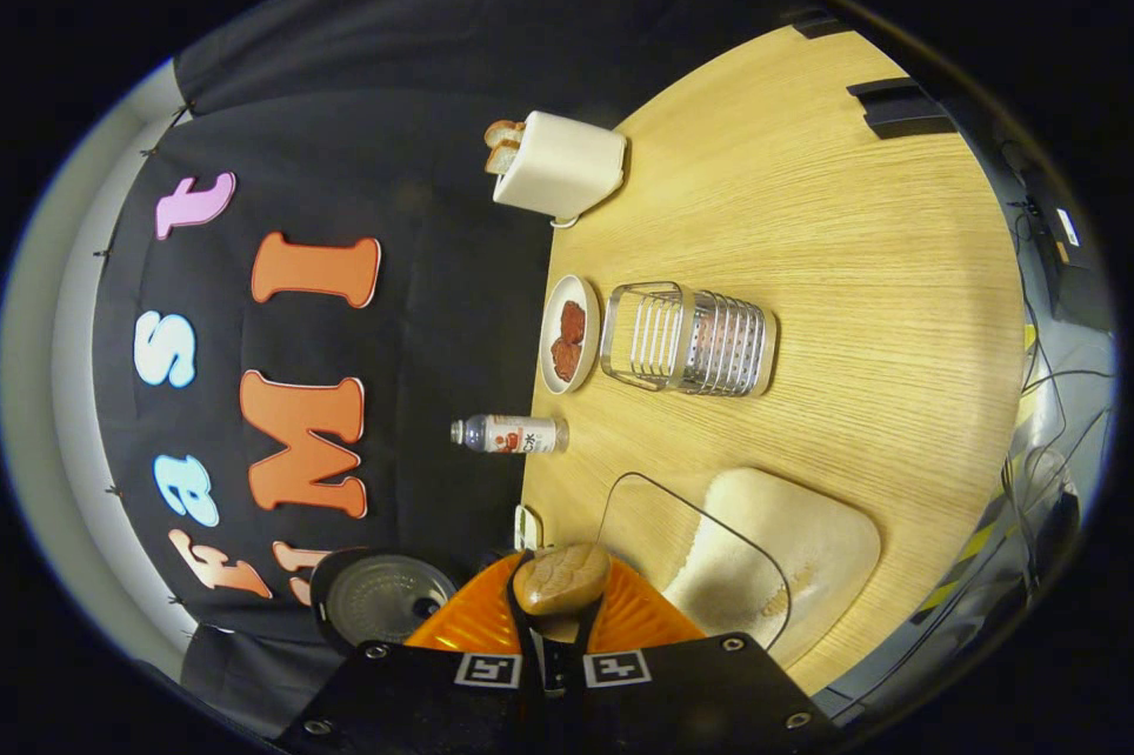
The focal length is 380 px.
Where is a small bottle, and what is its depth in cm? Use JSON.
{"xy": [511, 435], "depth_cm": 56.7}
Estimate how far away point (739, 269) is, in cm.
28.0
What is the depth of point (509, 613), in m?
0.09
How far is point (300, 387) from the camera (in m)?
0.69
